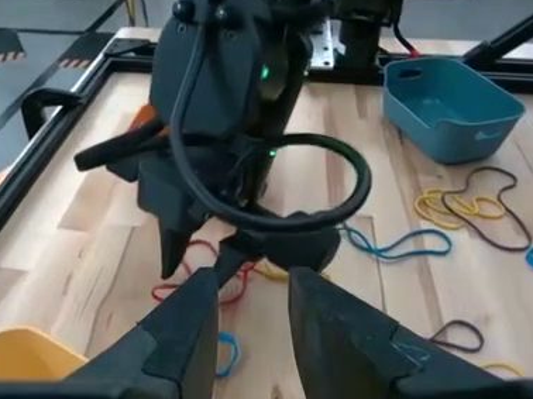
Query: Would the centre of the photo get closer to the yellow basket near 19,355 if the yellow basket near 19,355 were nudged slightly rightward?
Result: Yes
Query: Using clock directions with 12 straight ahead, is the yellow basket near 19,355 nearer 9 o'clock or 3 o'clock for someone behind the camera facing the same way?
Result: 9 o'clock
